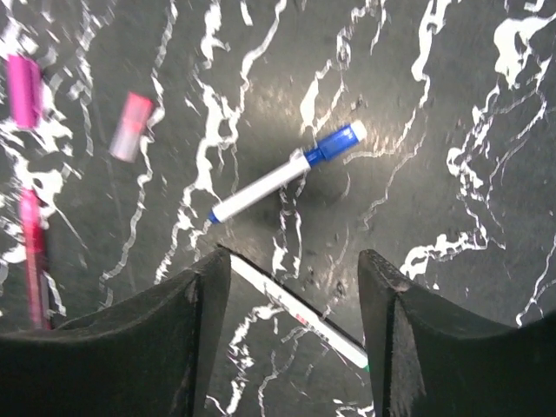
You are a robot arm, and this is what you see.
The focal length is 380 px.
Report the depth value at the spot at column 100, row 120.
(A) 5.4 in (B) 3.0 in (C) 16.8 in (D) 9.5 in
D
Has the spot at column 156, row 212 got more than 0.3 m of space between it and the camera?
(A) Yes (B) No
B
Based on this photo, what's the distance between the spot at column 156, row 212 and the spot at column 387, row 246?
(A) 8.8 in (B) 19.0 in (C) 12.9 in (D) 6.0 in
D
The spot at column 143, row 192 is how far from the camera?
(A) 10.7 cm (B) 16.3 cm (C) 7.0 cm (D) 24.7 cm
D
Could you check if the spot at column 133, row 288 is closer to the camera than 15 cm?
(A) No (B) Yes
A
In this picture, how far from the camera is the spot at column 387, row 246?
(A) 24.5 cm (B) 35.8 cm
A
